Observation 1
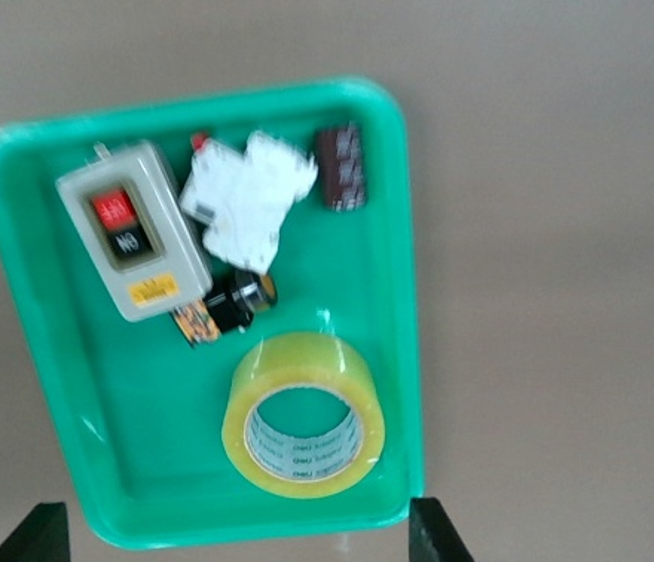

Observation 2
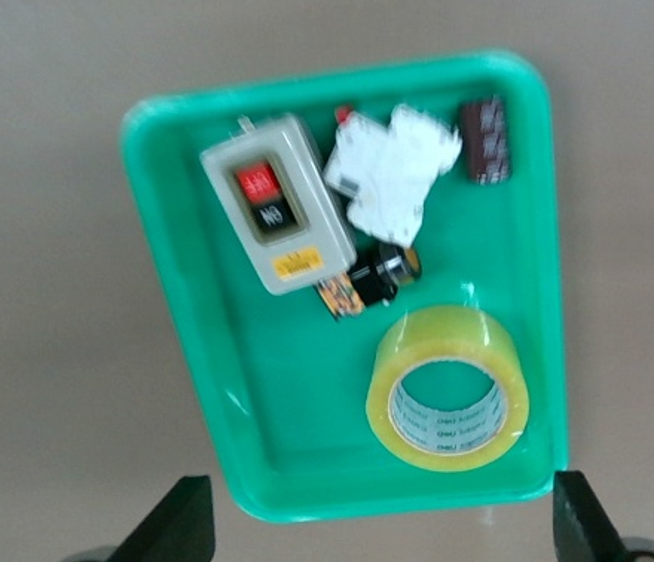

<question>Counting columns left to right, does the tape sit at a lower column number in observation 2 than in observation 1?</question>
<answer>no</answer>
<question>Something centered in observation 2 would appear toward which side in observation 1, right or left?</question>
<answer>left</answer>
